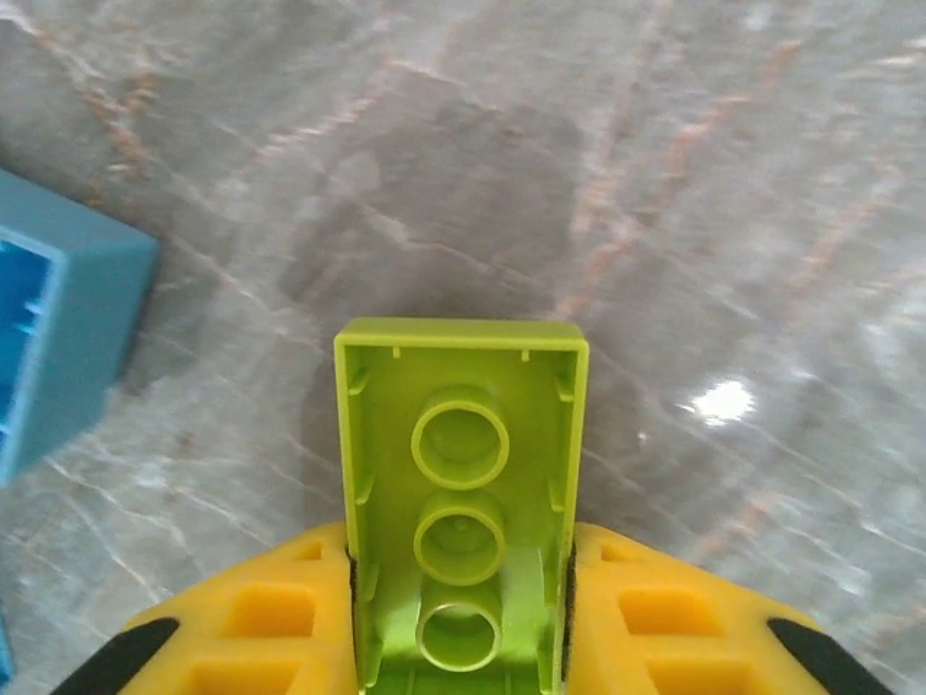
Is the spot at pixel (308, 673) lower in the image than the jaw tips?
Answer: Yes.
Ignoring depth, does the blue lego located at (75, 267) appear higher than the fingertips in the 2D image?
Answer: Yes.
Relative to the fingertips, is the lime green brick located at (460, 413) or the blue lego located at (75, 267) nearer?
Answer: The lime green brick.
